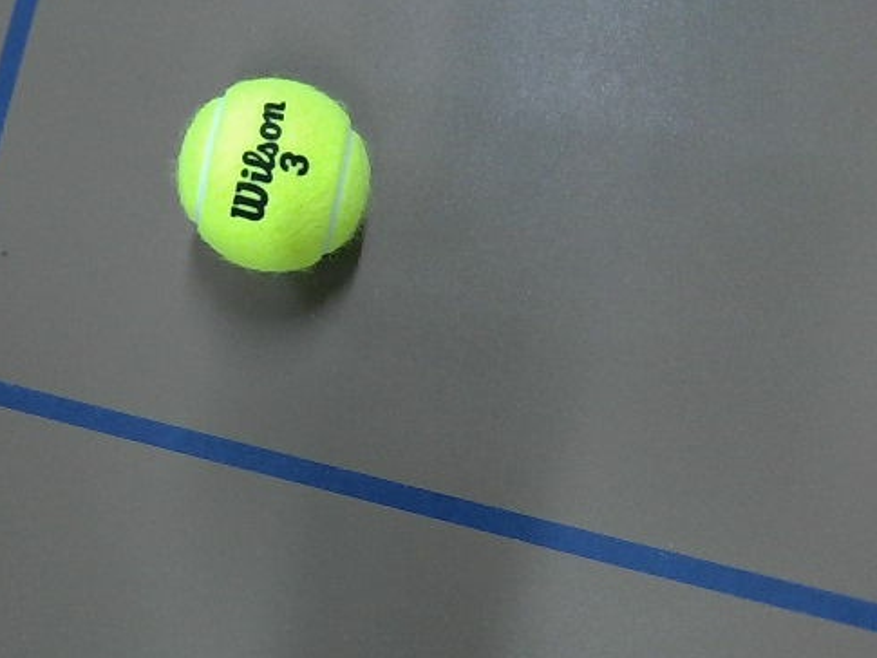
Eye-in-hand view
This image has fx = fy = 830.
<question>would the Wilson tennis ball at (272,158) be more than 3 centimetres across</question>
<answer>Yes</answer>
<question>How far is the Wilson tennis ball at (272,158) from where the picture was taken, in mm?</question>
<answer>276</answer>
